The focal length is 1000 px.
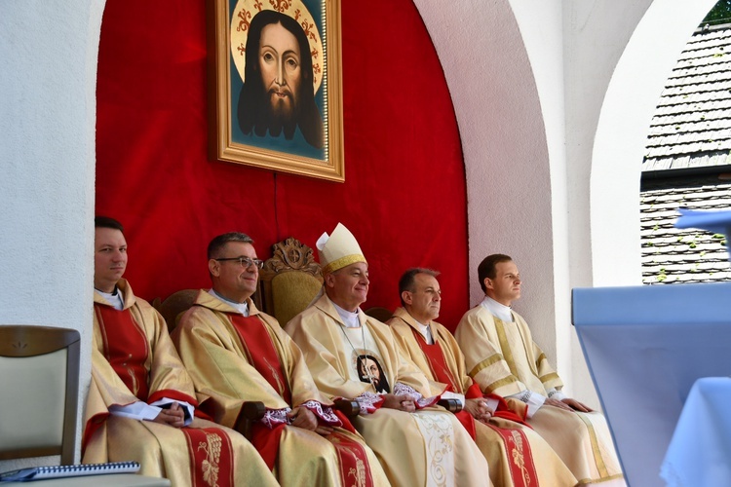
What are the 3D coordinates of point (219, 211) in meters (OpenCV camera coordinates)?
(-0.83, -0.18, 5.71)

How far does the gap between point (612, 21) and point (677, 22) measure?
1.58ft

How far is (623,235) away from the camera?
26.3 ft

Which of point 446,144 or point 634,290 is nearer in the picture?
point 634,290

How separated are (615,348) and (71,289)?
2442mm

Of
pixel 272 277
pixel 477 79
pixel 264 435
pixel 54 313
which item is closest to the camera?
pixel 54 313

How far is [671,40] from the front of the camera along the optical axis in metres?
7.72

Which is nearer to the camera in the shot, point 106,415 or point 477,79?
point 106,415

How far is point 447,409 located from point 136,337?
1874 millimetres

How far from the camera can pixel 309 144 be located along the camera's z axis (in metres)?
6.27

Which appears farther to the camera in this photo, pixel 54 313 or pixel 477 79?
pixel 477 79

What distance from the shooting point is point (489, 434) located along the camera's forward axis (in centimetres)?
576

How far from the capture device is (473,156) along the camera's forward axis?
7875 mm

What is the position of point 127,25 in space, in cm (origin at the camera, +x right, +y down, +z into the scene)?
(-125, -114, 526)

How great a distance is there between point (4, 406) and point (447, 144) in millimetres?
4929

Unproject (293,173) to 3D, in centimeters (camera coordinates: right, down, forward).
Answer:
(-44, -43, 618)

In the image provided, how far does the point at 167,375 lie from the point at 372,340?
5.45ft

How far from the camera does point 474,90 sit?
7.77 meters

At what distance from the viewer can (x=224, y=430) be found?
4.25 meters

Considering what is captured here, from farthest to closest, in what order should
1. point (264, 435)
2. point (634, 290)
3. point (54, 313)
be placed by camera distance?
point (264, 435)
point (54, 313)
point (634, 290)

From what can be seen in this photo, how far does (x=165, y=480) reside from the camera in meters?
3.36

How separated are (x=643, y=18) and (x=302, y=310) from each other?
11.9ft

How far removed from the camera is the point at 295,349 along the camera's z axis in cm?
526
